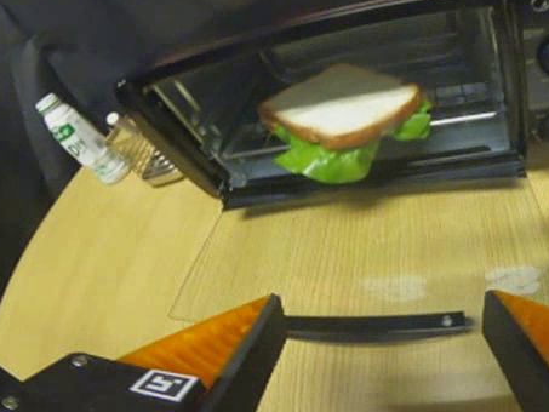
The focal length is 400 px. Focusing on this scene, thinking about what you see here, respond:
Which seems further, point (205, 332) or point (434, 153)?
point (434, 153)

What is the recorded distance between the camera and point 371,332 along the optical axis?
26.6cm

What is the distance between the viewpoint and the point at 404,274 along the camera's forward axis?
295 mm

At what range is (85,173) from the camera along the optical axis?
2.400ft

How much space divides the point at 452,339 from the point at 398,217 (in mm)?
134

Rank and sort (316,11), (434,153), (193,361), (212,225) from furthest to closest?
(212,225) → (434,153) → (316,11) → (193,361)

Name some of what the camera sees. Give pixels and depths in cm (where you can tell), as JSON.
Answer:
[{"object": "small bottle", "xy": [80, 138], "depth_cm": 53.9}, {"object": "sandwich", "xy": [347, 124], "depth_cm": 26.8}, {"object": "toaster oven", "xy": [381, 72]}, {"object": "dark door handle", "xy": [377, 326], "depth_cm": 26.5}]

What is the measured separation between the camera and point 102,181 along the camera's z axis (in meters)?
0.666

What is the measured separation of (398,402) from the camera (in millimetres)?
229

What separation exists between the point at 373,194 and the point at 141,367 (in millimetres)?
302

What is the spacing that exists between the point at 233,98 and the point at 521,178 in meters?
0.304

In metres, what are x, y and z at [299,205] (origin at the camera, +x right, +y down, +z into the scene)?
(0.025, -0.001, 0.398)

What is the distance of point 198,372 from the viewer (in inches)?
4.02

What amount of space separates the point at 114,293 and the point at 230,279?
17.2 centimetres

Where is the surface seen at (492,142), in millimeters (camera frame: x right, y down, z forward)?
(178, -59, 287)

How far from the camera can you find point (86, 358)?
0.314ft

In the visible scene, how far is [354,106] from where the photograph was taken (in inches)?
10.91

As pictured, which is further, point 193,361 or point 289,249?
point 289,249
